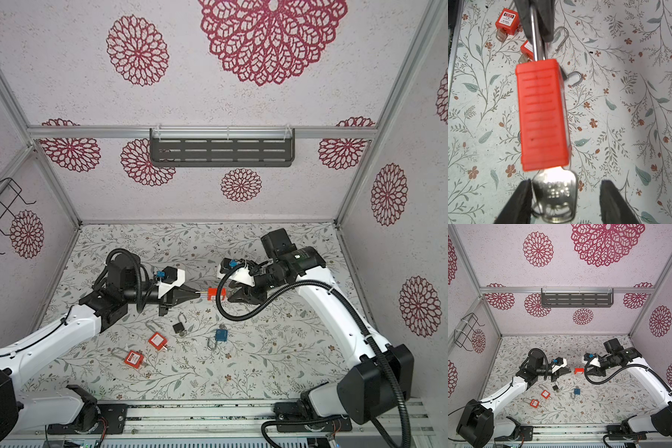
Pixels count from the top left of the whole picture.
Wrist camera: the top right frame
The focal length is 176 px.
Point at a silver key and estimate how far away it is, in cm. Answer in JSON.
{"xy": [556, 193], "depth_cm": 8.6}
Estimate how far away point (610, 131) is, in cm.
33.5
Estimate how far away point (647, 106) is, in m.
0.35
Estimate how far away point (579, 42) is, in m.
0.40
